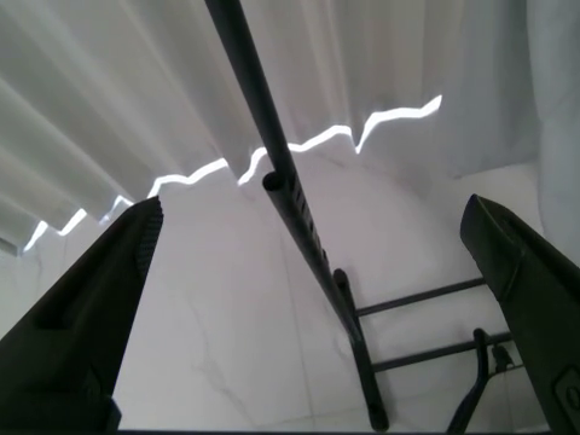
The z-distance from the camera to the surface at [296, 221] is 43 cm.
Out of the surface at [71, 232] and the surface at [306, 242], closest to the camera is the surface at [306, 242].
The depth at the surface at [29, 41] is 89 cm.
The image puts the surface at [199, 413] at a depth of 102 cm.
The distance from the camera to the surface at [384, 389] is 94 cm.
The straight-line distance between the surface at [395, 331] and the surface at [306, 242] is 65 cm.
